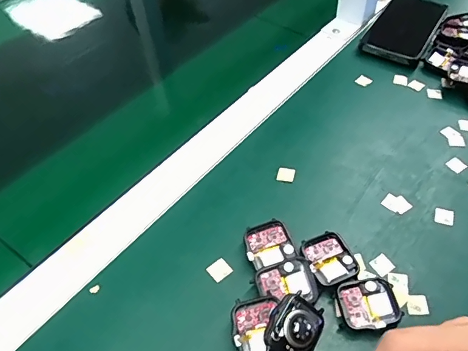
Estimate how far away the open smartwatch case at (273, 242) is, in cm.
34.0
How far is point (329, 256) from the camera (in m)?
0.332
